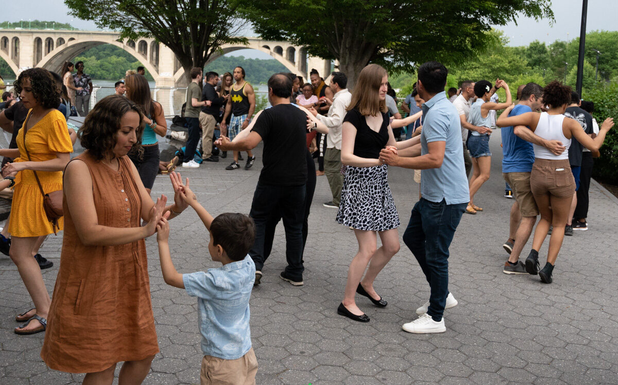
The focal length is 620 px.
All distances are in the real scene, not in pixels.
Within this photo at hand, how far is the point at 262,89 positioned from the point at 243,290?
94.3ft

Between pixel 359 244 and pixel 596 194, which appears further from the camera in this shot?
pixel 596 194

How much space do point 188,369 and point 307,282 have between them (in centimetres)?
202

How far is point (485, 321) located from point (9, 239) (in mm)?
4083

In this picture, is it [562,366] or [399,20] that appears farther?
[399,20]

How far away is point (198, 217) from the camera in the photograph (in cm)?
809

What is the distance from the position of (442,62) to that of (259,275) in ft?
45.7

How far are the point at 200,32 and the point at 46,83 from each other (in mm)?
18004

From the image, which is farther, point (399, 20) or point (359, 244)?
point (399, 20)

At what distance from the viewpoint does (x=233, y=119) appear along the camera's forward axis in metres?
12.4

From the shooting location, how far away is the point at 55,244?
6.48 metres

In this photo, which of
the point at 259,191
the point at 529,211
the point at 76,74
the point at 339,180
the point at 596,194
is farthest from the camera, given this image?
the point at 76,74

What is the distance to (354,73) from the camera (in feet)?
58.2

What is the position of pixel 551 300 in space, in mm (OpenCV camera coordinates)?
(2126, 947, 5395)

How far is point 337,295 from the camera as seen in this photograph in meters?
5.27

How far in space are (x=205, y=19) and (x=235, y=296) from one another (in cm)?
1828

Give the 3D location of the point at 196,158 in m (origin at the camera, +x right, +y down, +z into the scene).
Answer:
(-2.43, -0.73, 13.32)

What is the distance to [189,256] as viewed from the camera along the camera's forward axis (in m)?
6.24

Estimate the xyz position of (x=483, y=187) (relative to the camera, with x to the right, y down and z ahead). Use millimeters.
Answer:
(3385, -100, 11930)

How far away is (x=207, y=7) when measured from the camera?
2019 centimetres

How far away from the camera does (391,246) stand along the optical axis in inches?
185

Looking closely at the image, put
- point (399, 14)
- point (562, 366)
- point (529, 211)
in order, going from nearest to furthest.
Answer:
point (562, 366) → point (529, 211) → point (399, 14)

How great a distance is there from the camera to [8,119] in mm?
5078
